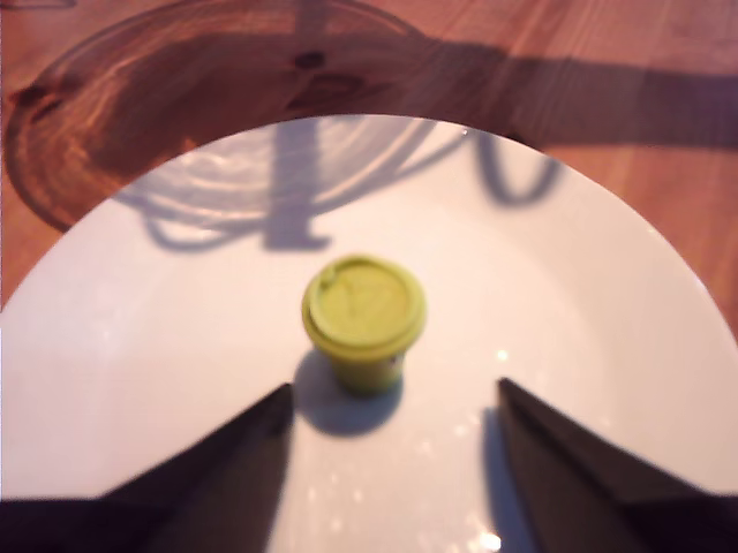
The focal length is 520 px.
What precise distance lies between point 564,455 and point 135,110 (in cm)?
23.2

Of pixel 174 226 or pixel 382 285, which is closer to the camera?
pixel 382 285

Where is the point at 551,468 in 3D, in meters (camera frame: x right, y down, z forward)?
(0.031, 0.034, 0.097)

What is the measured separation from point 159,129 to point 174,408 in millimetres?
139

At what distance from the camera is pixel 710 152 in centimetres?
21.7

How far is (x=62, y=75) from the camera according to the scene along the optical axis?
0.254 m

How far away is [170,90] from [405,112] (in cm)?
11.1

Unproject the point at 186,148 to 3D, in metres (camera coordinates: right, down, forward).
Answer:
(-0.083, -0.059, 0.222)

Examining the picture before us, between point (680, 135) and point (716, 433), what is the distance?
147 mm

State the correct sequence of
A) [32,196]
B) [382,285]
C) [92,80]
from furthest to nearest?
[92,80] → [32,196] → [382,285]

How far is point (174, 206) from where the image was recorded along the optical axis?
0.580 feet

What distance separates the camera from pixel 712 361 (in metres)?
0.139

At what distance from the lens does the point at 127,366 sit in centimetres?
14.9

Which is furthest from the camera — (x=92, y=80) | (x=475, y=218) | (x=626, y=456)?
(x=92, y=80)

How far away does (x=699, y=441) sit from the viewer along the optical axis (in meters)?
0.128

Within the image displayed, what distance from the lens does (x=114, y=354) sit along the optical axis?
0.492 feet

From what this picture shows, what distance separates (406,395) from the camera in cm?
14.7

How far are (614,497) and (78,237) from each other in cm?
16.1

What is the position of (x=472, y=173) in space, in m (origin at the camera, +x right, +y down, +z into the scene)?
(0.033, -0.041, 0.188)

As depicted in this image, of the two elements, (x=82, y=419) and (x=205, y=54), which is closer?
(x=82, y=419)

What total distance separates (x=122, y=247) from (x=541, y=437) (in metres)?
0.137

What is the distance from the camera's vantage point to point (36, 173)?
213mm

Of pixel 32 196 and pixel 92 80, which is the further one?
pixel 92 80
